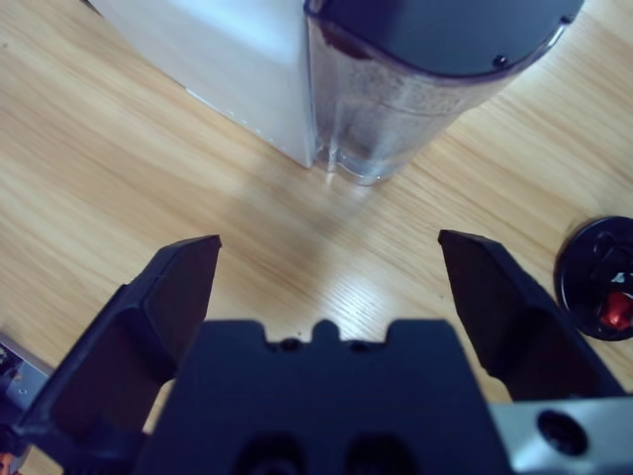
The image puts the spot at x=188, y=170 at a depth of 25.4 centimeters.
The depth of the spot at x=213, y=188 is 25.5 centimeters.
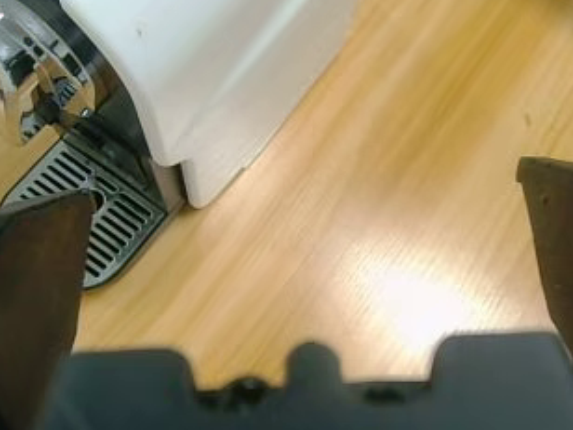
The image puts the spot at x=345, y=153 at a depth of 40.3 centimeters.
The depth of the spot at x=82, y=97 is 21.8 centimeters.
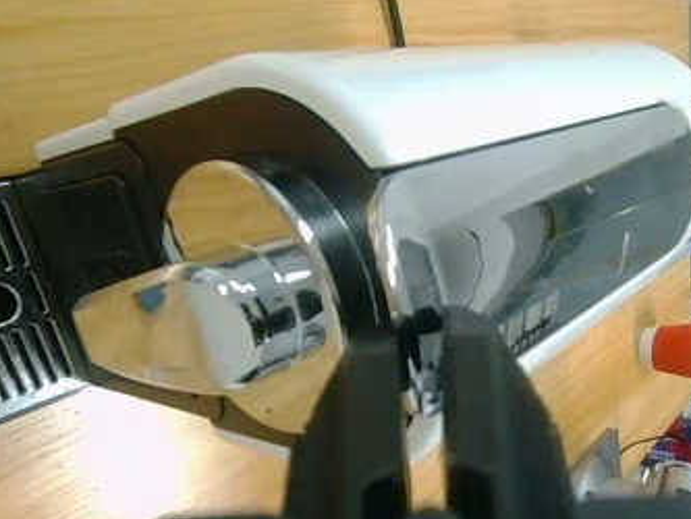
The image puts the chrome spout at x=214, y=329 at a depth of 12.7 centimeters.
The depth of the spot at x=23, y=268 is 24.8 centimeters.
